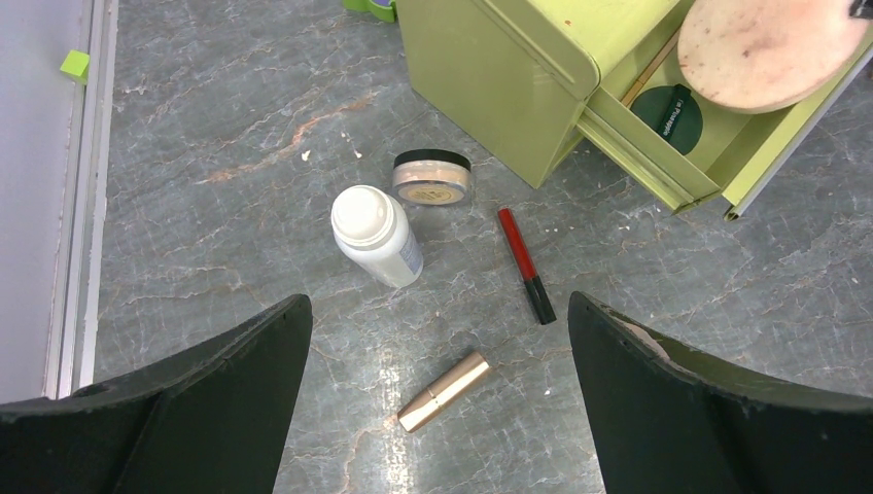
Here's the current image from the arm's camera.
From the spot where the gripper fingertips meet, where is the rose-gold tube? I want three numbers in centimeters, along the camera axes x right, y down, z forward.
(1.8, 7.8, 18.9)

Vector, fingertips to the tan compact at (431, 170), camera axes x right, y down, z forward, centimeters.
(-0.7, -7.6, 17.9)

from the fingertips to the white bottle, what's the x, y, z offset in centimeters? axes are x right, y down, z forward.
(-3.5, -2.4, 8.6)

